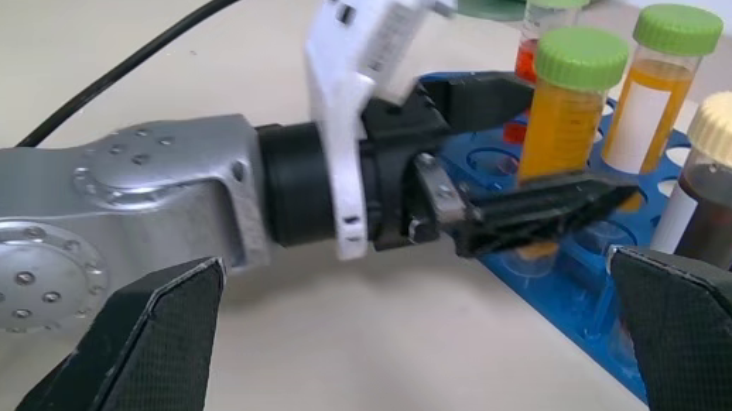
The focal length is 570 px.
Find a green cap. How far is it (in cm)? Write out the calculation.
Pixel: (673, 30)
Edge pixels: (639, 18), (716, 40)
Span in the image = √((716 − 639)² + (40 − 18)²) = 80 px
Physical span ≈ 3.3 cm
Depth = focal length × physical span ÷ span in the image = 570 × 3.3 ÷ 80 = 23.5 cm
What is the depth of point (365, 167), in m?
0.197
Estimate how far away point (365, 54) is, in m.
0.166
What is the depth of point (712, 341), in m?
0.072
